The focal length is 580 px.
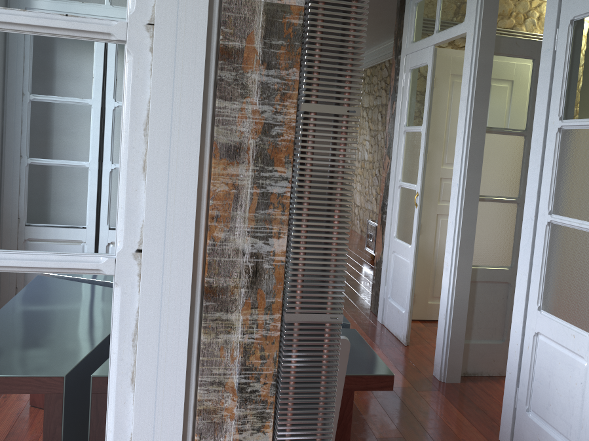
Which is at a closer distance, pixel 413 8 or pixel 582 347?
pixel 582 347

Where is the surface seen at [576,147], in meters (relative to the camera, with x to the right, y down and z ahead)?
(1.23, -0.32, 2.50)

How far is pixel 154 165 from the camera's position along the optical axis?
3.49 ft

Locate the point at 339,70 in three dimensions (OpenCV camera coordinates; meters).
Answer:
(0.09, -0.29, 1.10)

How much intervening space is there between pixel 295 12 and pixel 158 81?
281mm

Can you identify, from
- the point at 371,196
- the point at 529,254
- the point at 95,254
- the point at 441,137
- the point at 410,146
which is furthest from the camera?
the point at 371,196

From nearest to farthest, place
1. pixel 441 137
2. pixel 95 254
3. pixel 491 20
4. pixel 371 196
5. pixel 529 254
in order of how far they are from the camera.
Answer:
pixel 95 254
pixel 529 254
pixel 491 20
pixel 441 137
pixel 371 196

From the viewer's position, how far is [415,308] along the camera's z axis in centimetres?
493

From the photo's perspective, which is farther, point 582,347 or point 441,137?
point 441,137

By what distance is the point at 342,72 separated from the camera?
106 cm

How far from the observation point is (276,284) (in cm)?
113

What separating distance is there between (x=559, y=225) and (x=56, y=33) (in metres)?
2.29

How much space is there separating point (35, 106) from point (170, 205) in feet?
0.97

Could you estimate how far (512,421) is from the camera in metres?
2.88

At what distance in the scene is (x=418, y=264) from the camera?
4.88m

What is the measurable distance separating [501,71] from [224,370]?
307 cm

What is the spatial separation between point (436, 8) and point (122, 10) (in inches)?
136

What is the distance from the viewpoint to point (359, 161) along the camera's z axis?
9934mm

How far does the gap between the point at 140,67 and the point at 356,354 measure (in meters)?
1.45

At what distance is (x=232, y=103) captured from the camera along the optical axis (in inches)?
41.8

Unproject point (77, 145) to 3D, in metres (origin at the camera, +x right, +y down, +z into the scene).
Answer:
(-0.40, -0.14, 1.06)

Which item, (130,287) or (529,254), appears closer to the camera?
(130,287)

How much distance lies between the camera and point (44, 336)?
1101mm
